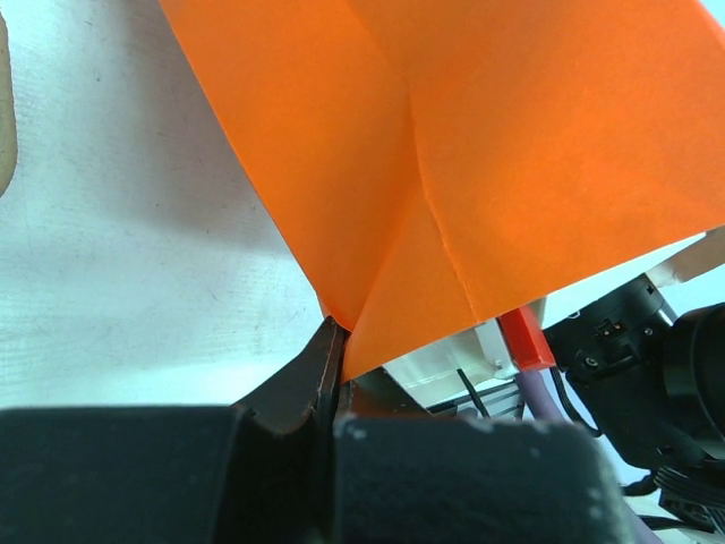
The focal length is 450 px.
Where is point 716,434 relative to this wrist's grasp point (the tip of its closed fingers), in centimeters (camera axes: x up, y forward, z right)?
(-4.2, 1.6, 13.9)

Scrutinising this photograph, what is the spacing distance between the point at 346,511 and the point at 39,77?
0.26m

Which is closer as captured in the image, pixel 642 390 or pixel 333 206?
pixel 333 206

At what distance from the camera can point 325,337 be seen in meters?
0.12

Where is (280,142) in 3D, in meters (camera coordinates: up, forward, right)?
(0.042, 0.140, -0.025)

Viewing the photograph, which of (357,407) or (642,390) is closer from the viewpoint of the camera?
(357,407)

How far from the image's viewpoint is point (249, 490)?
0.04m

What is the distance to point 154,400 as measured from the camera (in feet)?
0.93

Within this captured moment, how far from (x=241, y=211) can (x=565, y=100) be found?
24.6 cm

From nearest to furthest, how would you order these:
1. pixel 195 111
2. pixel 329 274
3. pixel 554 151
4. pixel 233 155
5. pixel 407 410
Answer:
pixel 407 410
pixel 554 151
pixel 329 274
pixel 195 111
pixel 233 155

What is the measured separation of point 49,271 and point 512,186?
23.2 centimetres

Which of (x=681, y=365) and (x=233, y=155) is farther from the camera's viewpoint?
(x=233, y=155)

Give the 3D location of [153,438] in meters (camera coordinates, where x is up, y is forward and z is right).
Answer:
(-0.012, 0.032, -0.015)

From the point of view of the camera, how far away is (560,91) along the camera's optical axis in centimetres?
10.1

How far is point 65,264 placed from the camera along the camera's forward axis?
23.2cm

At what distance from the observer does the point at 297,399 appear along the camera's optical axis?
0.267 ft

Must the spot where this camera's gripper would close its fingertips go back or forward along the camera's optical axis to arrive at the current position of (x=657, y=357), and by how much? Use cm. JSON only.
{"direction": "forward", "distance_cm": 3.6}

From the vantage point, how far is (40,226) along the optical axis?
0.726 ft

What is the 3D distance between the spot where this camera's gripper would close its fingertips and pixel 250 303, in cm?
19.4

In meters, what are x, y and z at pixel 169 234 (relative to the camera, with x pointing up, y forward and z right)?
(0.027, 0.273, -0.117)

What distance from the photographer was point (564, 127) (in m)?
0.10

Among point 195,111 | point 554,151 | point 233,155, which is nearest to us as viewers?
point 554,151

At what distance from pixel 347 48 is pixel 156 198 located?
0.583 ft

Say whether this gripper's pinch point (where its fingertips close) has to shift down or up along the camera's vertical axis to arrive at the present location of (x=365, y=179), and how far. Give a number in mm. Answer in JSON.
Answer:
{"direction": "up", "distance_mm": 46}

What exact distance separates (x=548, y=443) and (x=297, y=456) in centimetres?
2.7

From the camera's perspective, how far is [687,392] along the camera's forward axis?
0.17m

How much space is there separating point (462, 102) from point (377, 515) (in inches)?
4.23
